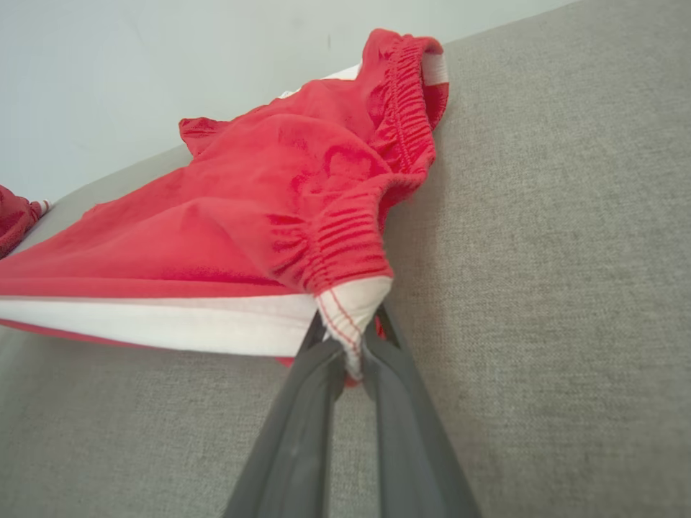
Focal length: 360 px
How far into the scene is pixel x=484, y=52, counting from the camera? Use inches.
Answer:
10.2 inches
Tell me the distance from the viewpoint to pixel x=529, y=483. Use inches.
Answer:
3.4 inches
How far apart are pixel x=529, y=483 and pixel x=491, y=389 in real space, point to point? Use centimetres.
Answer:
2.7 centimetres
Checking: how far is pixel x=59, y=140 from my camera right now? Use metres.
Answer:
0.756 metres
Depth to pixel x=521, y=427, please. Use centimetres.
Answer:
9.6 centimetres
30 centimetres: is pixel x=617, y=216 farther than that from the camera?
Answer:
no
